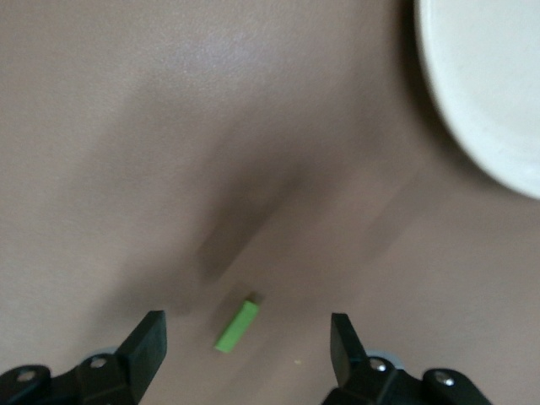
Q: 270 mm — is the beige plate at [489, 93] closer than that to the camera? Write 1 for yes and 0 for no.
A: 1
Q: Which is the far one, point [447, 321] or point [137, 67]?
A: point [447, 321]
Q: Am I right that point [175, 383] is closer to the camera than point [423, 380], or not? Write 1 for yes and 0 for no.
A: 0
Q: Compute the depth of point [407, 162] in camera coordinates. (in millimeters)
A: 173
Q: I want to know how far point [454, 171] is from the camera. (in millimeters)
A: 178
Q: How far from the camera would you say point [170, 312] is? (in millimeters)
A: 179
